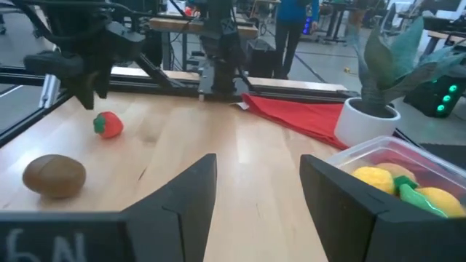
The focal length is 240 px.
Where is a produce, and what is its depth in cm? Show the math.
Position in the image: (54, 175)
Endpoints: (54, 155), (54, 197)
Apparent size = 197 - 155 = 42 px
Real size ~ 5.1 cm
Depth = focal length * real size / apparent size = 240 * 5.1 / 42 = 29.1 cm
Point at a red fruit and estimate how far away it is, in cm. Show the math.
Position in the image: (107, 122)
Endpoints: (99, 134), (116, 116)
Apparent size = sqrt((116 - 99)**2 + (134 - 116)**2) = 25 px
Real size ~ 4.0 cm
Depth = focal length * real size / apparent size = 240 * 4.0 / 25 = 38.4 cm
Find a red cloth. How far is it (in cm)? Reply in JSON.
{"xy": [311, 119], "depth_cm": 53.7}
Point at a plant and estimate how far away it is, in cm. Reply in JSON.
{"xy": [390, 75], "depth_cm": 38.7}
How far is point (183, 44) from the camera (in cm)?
286.3
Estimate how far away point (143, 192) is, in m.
0.319
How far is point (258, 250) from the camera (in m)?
0.263
